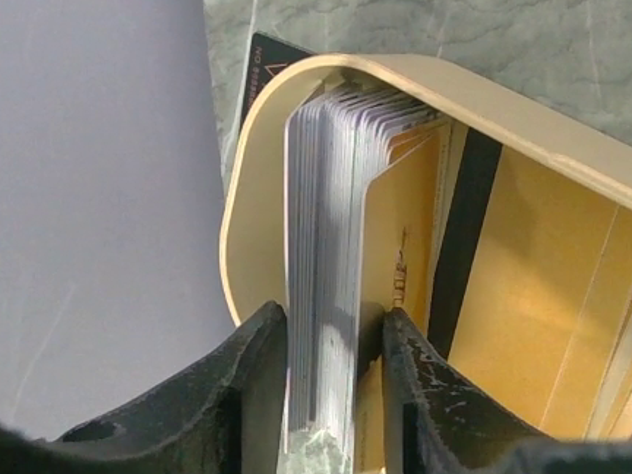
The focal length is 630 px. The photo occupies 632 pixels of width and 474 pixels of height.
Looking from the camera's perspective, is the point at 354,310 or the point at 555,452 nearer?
the point at 555,452

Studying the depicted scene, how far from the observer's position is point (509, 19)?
0.164 meters

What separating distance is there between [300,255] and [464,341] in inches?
2.71

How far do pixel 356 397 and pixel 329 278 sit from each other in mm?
30

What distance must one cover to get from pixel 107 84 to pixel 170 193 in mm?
49

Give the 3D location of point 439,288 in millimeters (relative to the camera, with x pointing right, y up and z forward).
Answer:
(37, -15, 184)

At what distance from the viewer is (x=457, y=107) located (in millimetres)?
136

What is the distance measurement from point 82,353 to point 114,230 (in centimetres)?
4.8

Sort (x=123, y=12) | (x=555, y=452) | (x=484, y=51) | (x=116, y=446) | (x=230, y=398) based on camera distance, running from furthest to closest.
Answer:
(x=123, y=12), (x=484, y=51), (x=230, y=398), (x=116, y=446), (x=555, y=452)

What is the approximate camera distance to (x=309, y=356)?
0.151m

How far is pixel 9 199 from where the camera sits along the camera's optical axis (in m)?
0.221

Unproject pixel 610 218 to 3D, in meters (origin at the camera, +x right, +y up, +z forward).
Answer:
(0.072, 0.004, 0.149)

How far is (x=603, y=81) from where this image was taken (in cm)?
15.1

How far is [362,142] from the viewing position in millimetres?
133

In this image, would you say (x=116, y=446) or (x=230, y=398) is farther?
(x=230, y=398)

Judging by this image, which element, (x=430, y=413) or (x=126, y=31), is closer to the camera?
(x=430, y=413)

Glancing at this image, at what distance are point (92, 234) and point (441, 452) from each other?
0.204 meters

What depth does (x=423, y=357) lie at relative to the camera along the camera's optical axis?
0.351 feet

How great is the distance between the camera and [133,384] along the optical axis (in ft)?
0.869

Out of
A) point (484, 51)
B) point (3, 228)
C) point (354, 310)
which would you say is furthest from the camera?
point (3, 228)

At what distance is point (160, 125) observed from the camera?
0.258 metres

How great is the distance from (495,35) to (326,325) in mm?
90

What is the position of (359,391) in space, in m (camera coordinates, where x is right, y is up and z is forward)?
(0.010, -0.036, 0.149)
